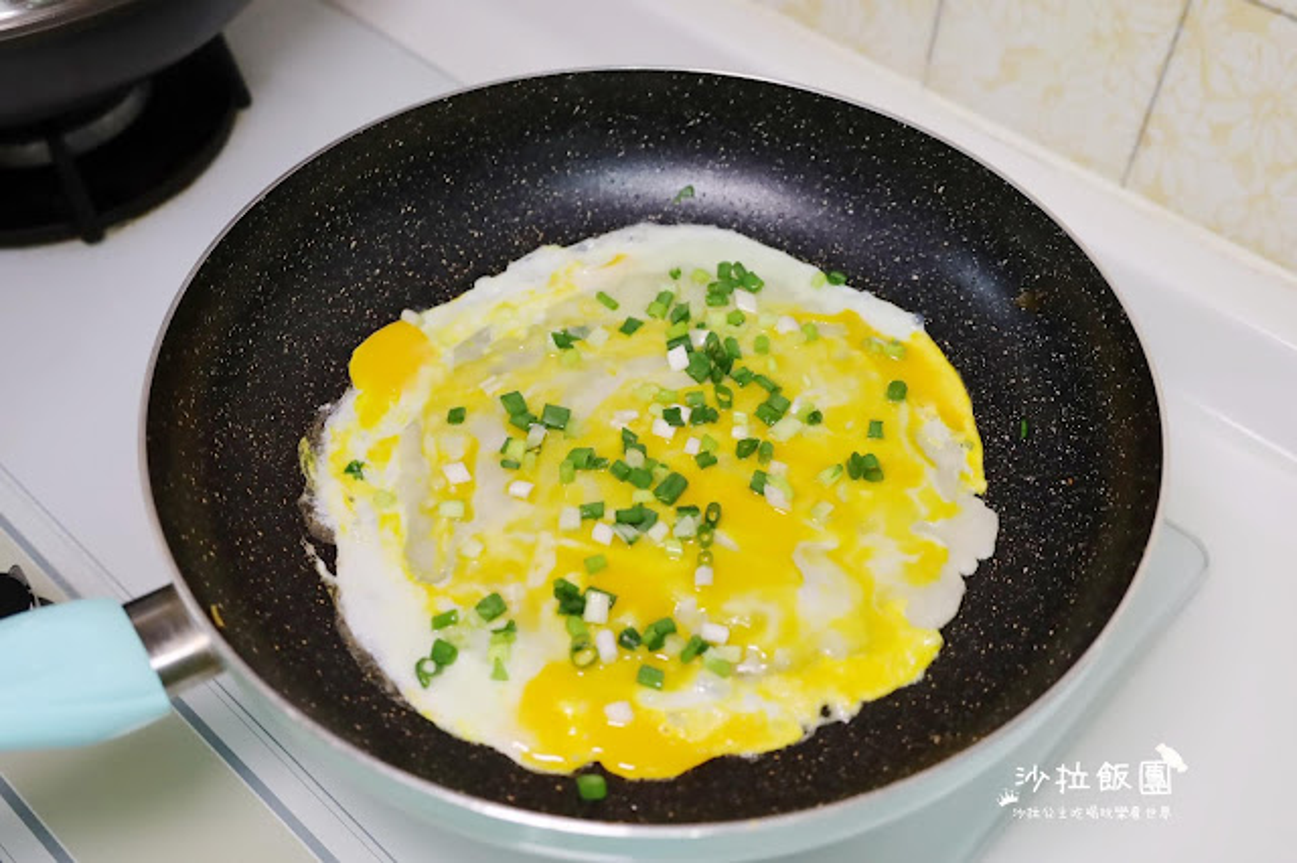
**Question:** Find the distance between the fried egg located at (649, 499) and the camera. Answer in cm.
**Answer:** About 61.1 cm.

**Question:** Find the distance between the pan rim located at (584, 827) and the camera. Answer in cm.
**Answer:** About 49.7 cm.

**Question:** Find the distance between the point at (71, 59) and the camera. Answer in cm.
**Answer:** About 61.3 cm.

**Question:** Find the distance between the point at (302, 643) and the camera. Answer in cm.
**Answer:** About 57.4 cm.

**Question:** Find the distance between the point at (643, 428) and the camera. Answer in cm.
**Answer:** About 63.4 cm.

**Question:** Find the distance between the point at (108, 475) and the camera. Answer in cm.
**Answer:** About 64.6 cm.

